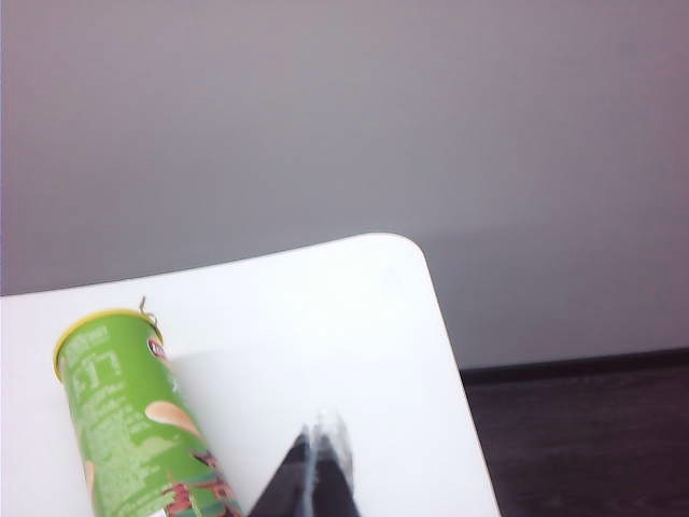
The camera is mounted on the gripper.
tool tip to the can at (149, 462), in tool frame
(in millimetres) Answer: left 93 / down 134 / forward 91
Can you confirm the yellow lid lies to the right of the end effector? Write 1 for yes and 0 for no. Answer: 0
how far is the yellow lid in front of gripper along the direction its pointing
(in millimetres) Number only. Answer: 198
